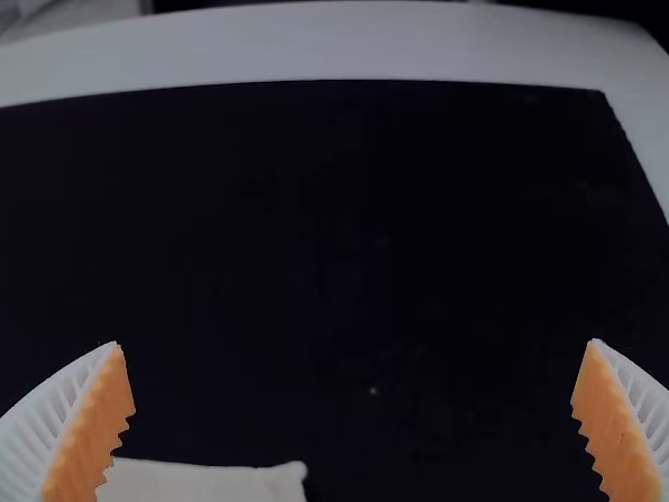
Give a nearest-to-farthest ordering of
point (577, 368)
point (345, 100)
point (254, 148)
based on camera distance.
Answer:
point (577, 368)
point (254, 148)
point (345, 100)

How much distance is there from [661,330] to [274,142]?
0.364 metres

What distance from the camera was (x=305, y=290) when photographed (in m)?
0.422

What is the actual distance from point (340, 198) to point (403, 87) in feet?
0.616

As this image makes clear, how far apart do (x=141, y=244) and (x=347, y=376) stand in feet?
0.647

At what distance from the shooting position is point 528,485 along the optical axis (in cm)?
31.0

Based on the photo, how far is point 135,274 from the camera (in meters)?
0.437

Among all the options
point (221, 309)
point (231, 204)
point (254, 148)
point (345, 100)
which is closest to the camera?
point (221, 309)

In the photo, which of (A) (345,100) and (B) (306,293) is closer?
(B) (306,293)

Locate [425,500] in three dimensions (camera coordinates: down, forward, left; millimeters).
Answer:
(135, 309, -49)

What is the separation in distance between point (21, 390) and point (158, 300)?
123 millimetres

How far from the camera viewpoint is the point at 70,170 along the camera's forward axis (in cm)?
53.7

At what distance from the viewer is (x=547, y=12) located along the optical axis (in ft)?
2.618

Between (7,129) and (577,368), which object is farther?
(7,129)

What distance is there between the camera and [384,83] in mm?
617

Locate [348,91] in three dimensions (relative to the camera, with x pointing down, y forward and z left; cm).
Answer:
(-16.0, 60.7, -1.4)

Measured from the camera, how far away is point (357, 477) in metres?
0.322

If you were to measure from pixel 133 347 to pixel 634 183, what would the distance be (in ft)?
1.428

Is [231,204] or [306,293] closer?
[306,293]

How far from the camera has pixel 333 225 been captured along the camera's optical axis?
0.467m

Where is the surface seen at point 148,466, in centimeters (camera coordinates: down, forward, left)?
(12.5, 32.6, 10.8)

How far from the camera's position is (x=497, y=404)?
0.350 metres

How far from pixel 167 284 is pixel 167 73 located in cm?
35.1
